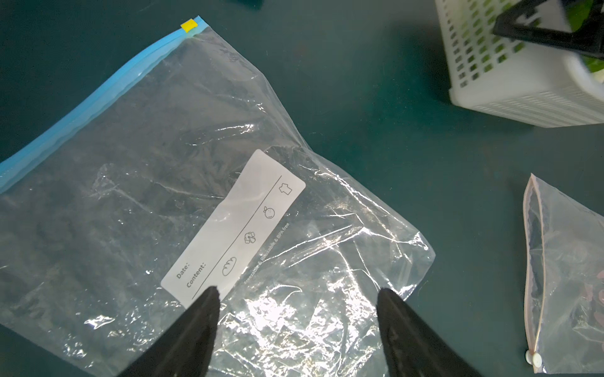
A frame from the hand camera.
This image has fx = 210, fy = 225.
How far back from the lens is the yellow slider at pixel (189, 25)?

21.1 cm

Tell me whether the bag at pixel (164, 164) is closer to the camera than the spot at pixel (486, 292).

yes

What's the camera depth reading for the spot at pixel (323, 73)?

25.5 cm

